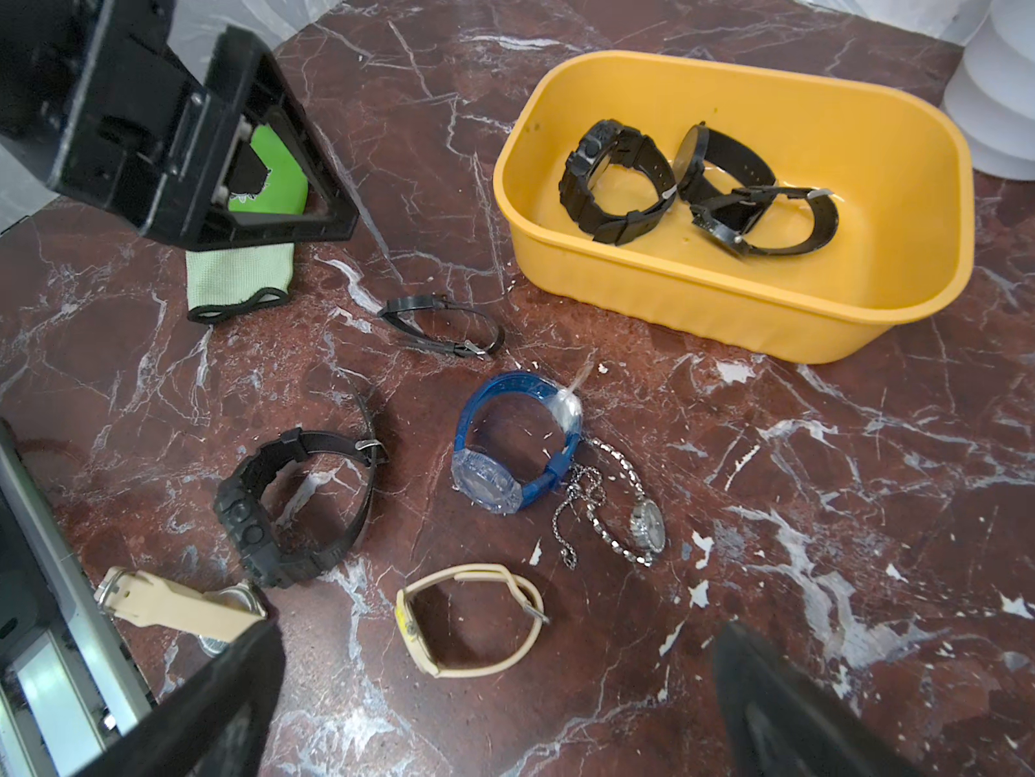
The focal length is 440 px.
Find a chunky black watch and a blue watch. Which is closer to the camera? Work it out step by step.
Chunky black watch: pixel (614, 144), depth ≈ 30.2 cm
Blue watch: pixel (484, 478), depth ≈ 21.9 cm
Depths: 21.9 < 30.2
Closer: blue watch
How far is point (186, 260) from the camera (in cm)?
35.3
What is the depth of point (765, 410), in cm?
25.6
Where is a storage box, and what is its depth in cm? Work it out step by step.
Pixel: (851, 138)
Edges: (716, 339), (754, 68)
Apparent size = √((754 - 716)² + (339 - 68)²) = 274 px
Real size ≈ 16.7 cm
Distance from the camera = focal length · real size / apparent size = 440 · 16.7 / 274 = 26.8 cm
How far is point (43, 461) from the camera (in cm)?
29.0
